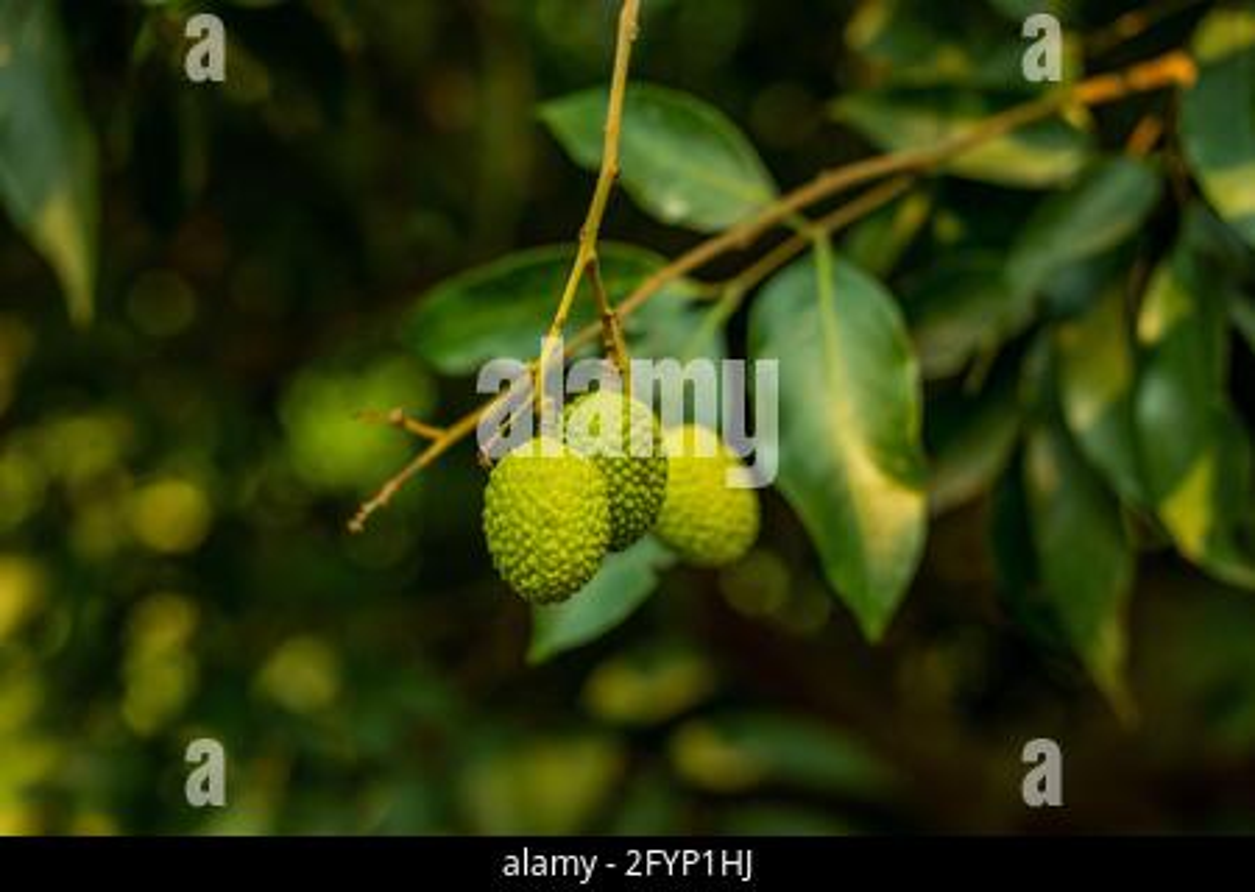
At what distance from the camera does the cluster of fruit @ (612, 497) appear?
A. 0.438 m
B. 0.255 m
A. 0.438 m
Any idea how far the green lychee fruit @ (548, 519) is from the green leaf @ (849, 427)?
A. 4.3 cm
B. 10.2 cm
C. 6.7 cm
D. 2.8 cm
B. 10.2 cm
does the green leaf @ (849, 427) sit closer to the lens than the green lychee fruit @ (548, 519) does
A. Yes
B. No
B. No
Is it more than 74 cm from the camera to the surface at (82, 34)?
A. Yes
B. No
B. No
